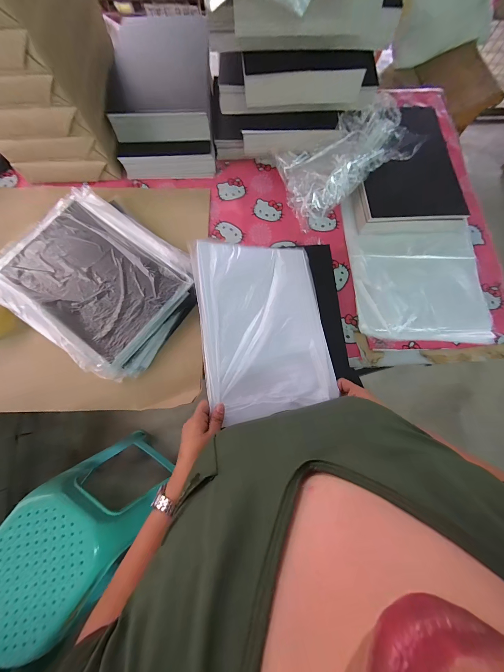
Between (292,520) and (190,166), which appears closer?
(292,520)

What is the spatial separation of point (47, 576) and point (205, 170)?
1.10 metres

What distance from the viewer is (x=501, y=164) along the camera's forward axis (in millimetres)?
1537

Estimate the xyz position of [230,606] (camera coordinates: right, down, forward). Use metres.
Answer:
(-0.013, 0.165, 0.153)

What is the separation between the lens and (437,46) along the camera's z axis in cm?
119.9

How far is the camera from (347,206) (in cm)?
72.1

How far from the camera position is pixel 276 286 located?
54.7 cm

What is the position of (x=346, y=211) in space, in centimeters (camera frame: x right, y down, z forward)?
(27.3, -35.9, 72.1)

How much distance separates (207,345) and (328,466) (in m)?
0.28

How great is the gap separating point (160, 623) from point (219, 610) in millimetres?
42

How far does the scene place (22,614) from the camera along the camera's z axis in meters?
0.56

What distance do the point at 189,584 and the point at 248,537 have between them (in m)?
0.05

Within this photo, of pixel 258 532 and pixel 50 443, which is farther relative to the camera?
pixel 50 443

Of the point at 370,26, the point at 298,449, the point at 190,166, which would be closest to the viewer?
the point at 298,449

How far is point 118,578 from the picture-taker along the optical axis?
315mm

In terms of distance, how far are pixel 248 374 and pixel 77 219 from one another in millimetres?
588

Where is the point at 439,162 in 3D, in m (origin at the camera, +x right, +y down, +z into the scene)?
(0.522, -0.482, 0.696)

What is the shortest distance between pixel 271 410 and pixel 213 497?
8.82 inches

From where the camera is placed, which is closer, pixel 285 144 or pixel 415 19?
pixel 285 144

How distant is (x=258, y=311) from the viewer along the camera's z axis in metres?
0.51

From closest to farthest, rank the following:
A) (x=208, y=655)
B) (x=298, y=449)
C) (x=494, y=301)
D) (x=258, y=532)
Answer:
(x=208, y=655) < (x=258, y=532) < (x=298, y=449) < (x=494, y=301)

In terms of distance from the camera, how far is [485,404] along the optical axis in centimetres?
130.4

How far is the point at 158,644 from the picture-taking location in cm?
14.8
